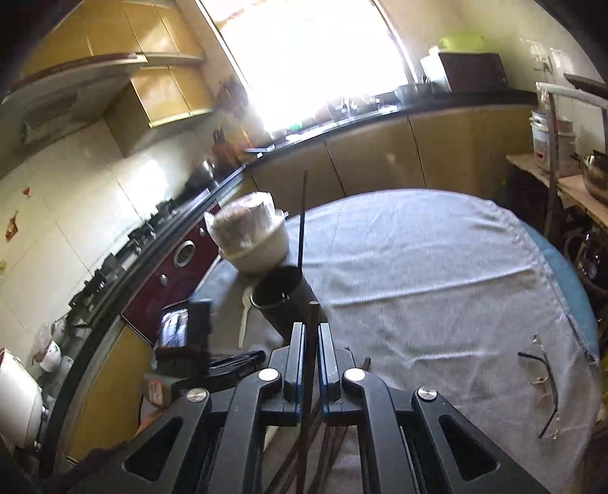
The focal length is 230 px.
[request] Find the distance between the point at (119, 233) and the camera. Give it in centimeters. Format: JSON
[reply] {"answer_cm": 91.1}
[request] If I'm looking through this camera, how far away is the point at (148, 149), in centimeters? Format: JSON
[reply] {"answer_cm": 109.7}
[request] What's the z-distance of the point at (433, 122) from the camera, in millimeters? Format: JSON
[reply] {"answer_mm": 815}
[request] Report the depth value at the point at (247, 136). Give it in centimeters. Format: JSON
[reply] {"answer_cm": 148.1}
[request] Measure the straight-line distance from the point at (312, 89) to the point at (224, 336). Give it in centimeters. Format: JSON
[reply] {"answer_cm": 156.3}
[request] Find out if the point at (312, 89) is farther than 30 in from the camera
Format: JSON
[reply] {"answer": true}
